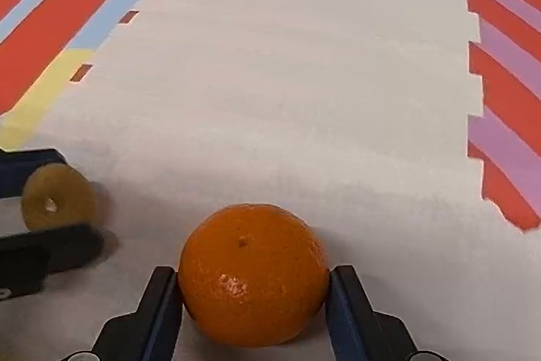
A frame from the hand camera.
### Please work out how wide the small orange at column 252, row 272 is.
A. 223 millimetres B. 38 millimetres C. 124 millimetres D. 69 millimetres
B

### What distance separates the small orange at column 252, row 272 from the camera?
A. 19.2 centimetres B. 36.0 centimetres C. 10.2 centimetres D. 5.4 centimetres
C

